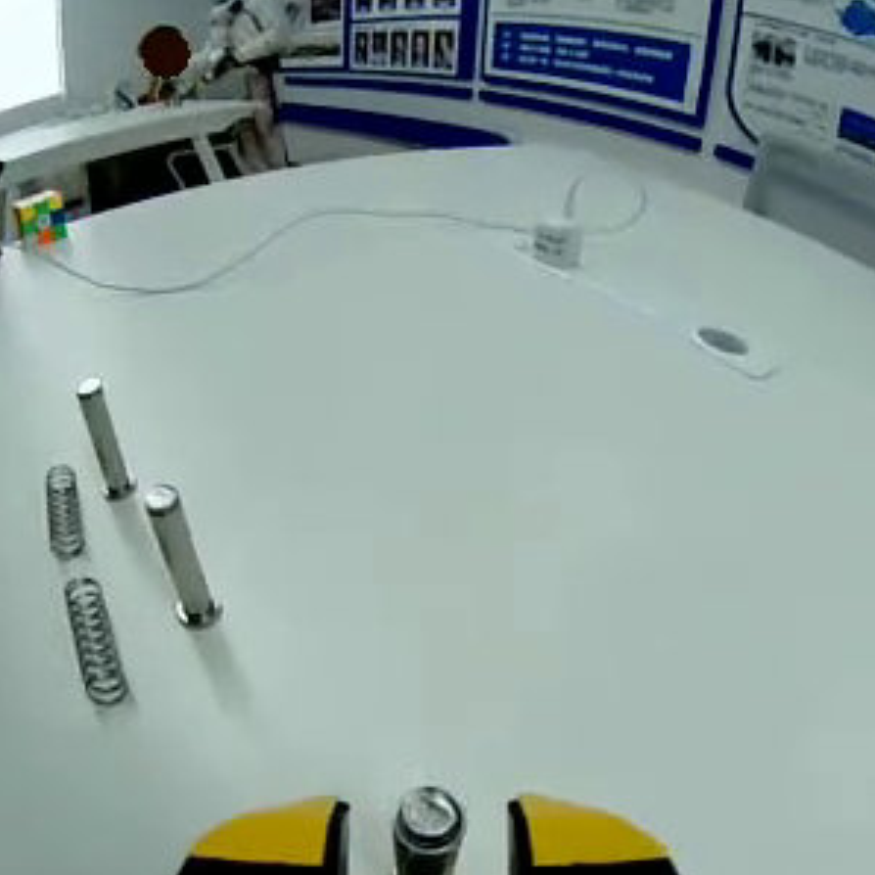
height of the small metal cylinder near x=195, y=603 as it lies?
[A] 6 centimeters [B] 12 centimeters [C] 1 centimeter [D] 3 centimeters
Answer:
A
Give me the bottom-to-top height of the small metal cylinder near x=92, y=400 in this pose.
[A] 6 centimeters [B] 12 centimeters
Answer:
A
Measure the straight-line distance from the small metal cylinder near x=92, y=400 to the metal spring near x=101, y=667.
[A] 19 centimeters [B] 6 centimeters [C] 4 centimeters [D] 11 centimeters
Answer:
D
